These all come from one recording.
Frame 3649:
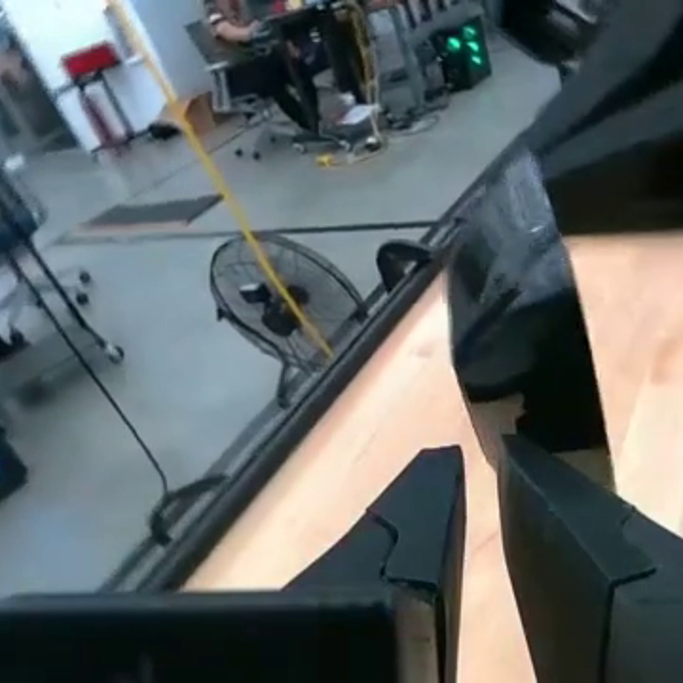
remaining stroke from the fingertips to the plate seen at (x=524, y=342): 0.8 cm
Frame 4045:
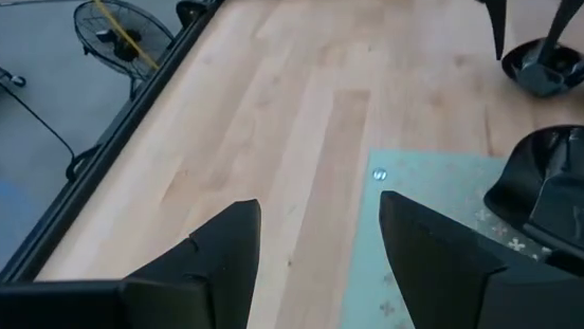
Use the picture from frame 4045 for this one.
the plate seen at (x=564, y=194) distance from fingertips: 17.4 cm
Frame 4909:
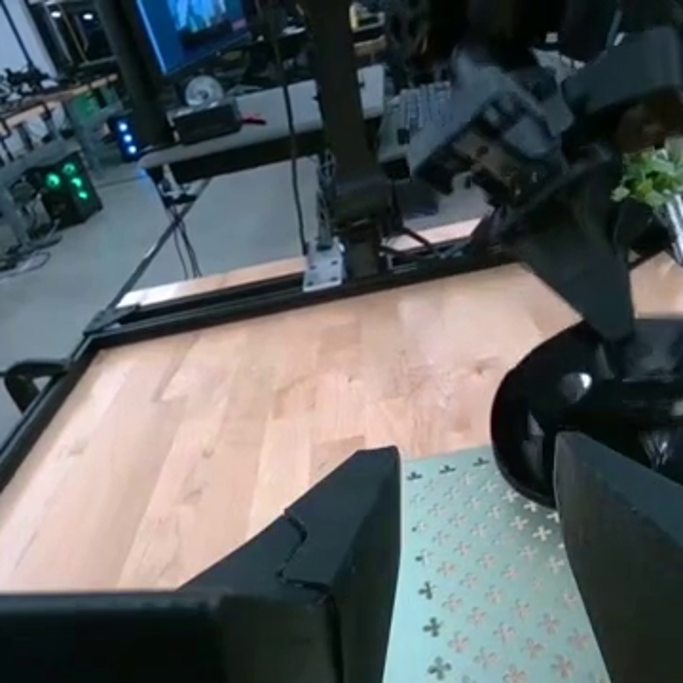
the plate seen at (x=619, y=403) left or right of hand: right
